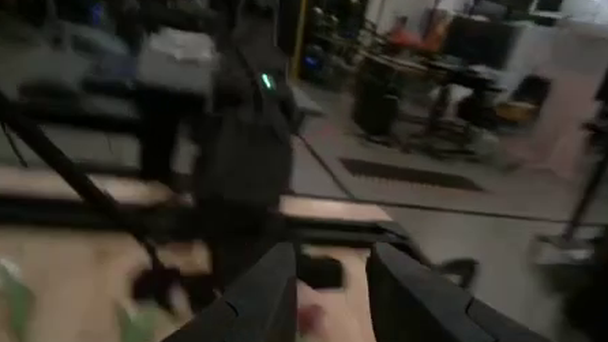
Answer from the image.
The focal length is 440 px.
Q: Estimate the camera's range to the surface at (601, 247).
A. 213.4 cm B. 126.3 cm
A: A
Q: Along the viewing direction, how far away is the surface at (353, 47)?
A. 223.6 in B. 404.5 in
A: A
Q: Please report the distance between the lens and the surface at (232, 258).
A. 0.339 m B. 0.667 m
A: A
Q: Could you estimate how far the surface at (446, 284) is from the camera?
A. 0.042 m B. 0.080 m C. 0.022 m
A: B
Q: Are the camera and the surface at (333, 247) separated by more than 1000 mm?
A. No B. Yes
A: A
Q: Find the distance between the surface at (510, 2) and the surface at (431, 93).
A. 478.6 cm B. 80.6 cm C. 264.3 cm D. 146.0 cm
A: D
